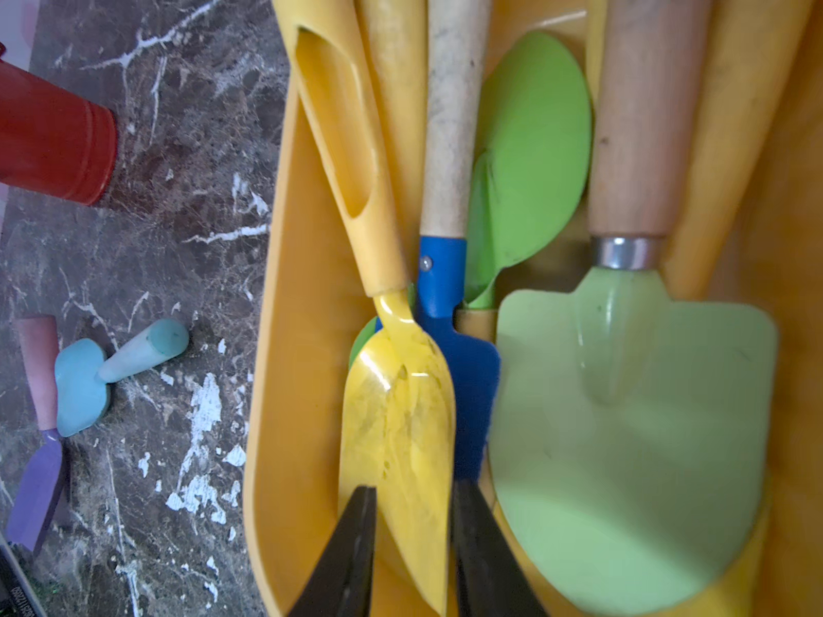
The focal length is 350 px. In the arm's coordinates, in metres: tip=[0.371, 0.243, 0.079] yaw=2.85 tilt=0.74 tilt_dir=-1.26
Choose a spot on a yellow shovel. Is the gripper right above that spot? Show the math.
Yellow shovel: at (399, 406)
Where the gripper would land: (440, 480)
Gap right in the image ~ -0.021 m
Gap up in the image ~ 0.020 m
Image right, in the arm's axes = (cos(yaw), sin(yaw)) = (cos(2.85), sin(2.85)) = (-0.958, 0.287)
Image up, in the arm's axes = (-sin(yaw), cos(yaw)) = (-0.287, -0.958)
Move = gap right * image right + gap up * image up = -0.021 * (-0.958, 0.287) + 0.020 * (-0.287, -0.958) = (0.014, -0.025) m
Target = tip + move = (0.371, 0.243) + (0.014, -0.025) = (0.385, 0.218) m
Distance to move = sqrt(0.014**2 + (-0.025)**2) = 0.029 m
Lined up (within 0.02 m)? 0.029 >= 0.02, so no
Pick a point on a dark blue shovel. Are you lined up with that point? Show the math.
Dark blue shovel: at (473, 364)
Where the gripper would land: (440, 480)
Gap right in the image ~ 0.012 m
Gap up in the image ~ 0.036 m
Image right, in the arm's axes = (cos(yaw), sin(yaw)) = (cos(2.85), sin(2.85)) = (-0.958, 0.287)
Image up, in the arm's axes = (-sin(yaw), cos(yaw)) = (-0.287, -0.958)
Move = gap right * image right + gap up * image up = 0.012 * (-0.958, 0.287) + 0.036 * (-0.287, -0.958) = (-0.022, -0.031) m
Target = tip + move = (0.371, 0.243) + (-0.022, -0.031) = (0.349, 0.212) m
Distance to move = sqrt((-0.022)**2 + (-0.031)**2) = 0.038 m
Lined up (within 0.02 m)? 0.038 >= 0.02, so no
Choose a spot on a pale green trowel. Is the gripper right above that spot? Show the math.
Pale green trowel: at (628, 442)
Where the gripper would land: (440, 480)
Gap right in the image ~ 0.056 m
Gap up in the image ~ 0.015 m
Image right, in the arm's axes = (cos(yaw), sin(yaw)) = (cos(2.85), sin(2.85)) = (-0.958, 0.287)
Image up, in the arm's axes = (-sin(yaw), cos(yaw)) = (-0.287, -0.958)
Move = gap right * image right + gap up * image up = 0.056 * (-0.958, 0.287) + 0.015 * (-0.287, -0.958) = (-0.058, 0.002) m
Target = tip + move = (0.371, 0.243) + (-0.058, 0.002) = (0.313, 0.245) m
Distance to move = sqrt((-0.058)**2 + 0.002**2) = 0.058 m
Lined up (within 0.02 m)? 0.058 >= 0.02, so no
